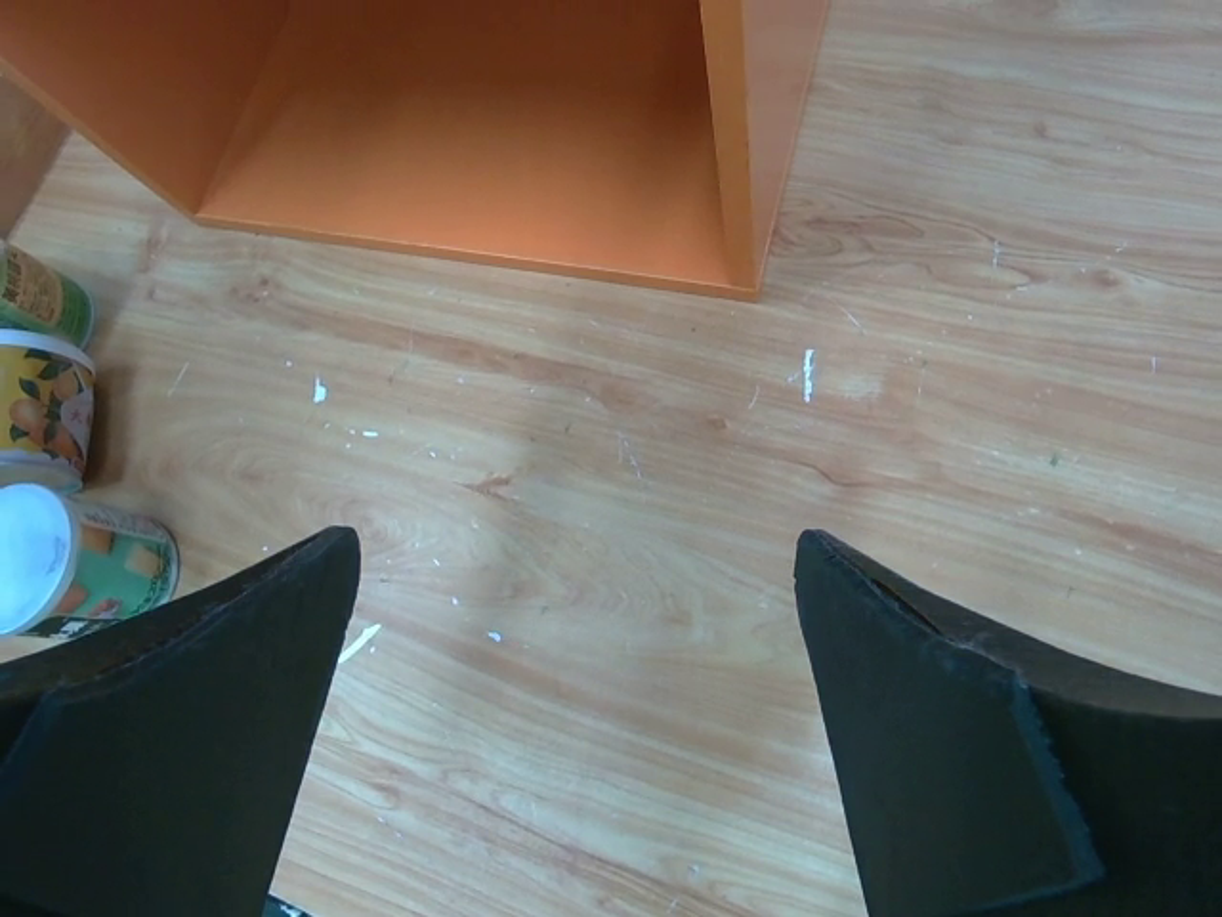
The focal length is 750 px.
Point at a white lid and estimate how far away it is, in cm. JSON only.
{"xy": [35, 524], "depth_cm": 32.7}
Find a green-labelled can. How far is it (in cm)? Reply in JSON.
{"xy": [41, 300], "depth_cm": 41.5}
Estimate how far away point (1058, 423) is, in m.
0.313
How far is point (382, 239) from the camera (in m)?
0.405
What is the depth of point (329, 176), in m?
0.426
